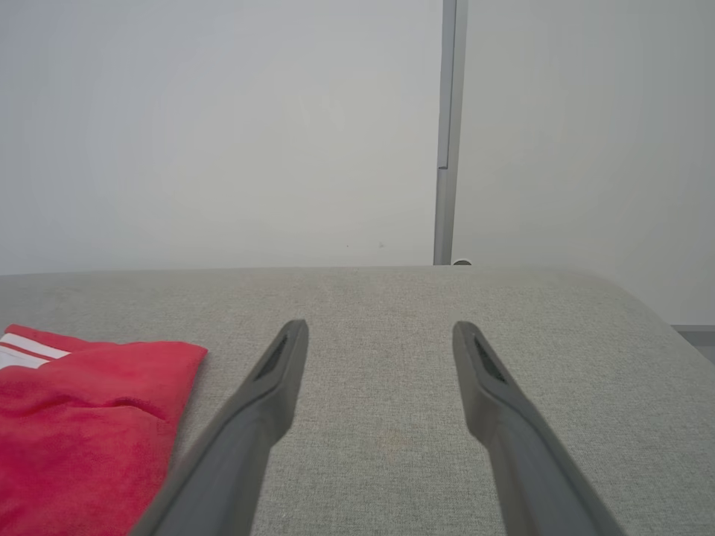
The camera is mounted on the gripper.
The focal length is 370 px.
How far does the camera sit from the surface at (x=683, y=67)? Report lengths in mm. A rough figure will do.
about 520 millimetres

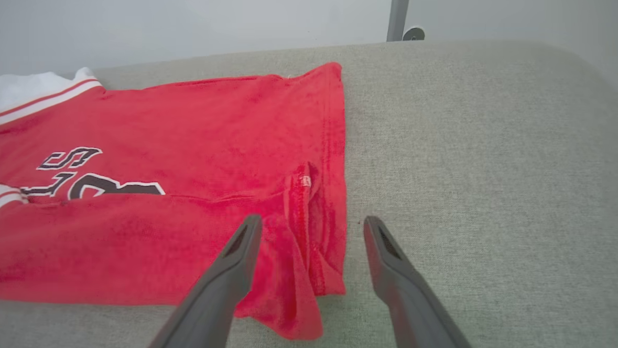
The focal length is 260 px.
How far does the camera sit from the surface at (x=120, y=111)? Report lengths in mm. A rough figure will do.
about 275 millimetres

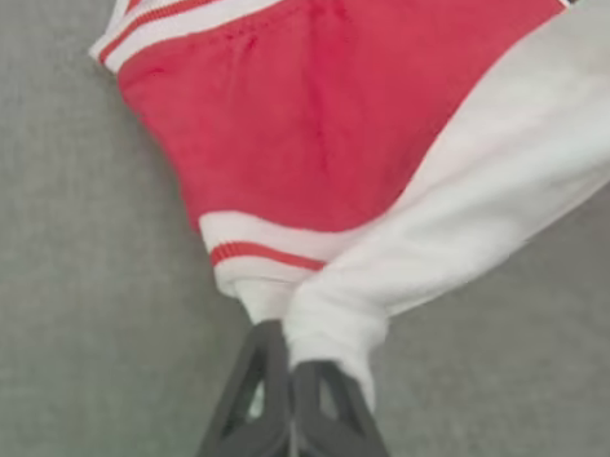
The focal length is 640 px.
How far does the camera sit from the surface at (x=23, y=211)? Report lengths in mm. A rough figure will do.
about 170 millimetres

